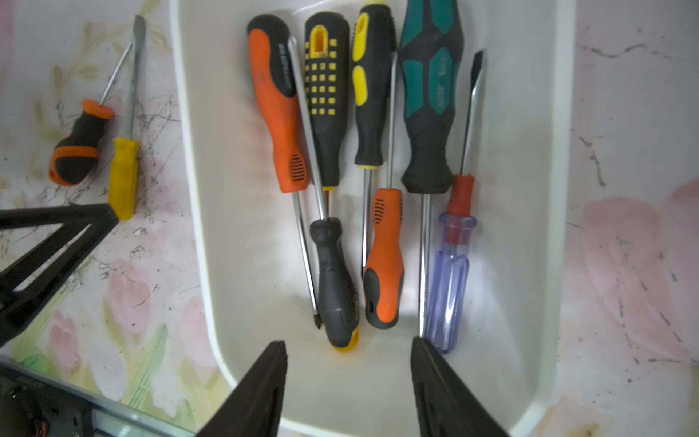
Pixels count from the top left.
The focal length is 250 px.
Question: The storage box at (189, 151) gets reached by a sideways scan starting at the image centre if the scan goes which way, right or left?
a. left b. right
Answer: a. left

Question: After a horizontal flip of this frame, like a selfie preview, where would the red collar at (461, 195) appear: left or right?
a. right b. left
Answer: b. left

